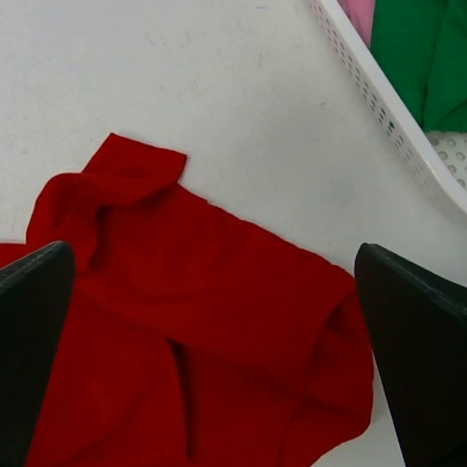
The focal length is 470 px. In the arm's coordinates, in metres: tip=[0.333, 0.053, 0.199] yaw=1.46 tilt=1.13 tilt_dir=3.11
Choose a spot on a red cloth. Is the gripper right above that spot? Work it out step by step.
Red cloth: at (214, 350)
Spot straight below the gripper: (249, 281)
Offset right in the image ~ -0.022 m
Offset up in the image ~ -0.045 m
Image right, in the arm's axes = (cos(yaw), sin(yaw)) = (cos(1.46), sin(1.46)) = (0.111, 0.994)
Image up, in the arm's axes = (-sin(yaw), cos(yaw)) = (-0.994, 0.111)
Move = offset right * image right + offset up * image up = -0.022 * (0.111, 0.994) + (-0.045) * (-0.994, 0.111) = (0.042, -0.027) m
New position = tip + move = (0.333, 0.053) + (0.042, -0.027) = (0.375, 0.026) m
Length of the move = sqrt(0.042**2 + (-0.027)**2) = 0.050 m
Lined up (within 0.02 m)? 0.050 >= 0.02, so no
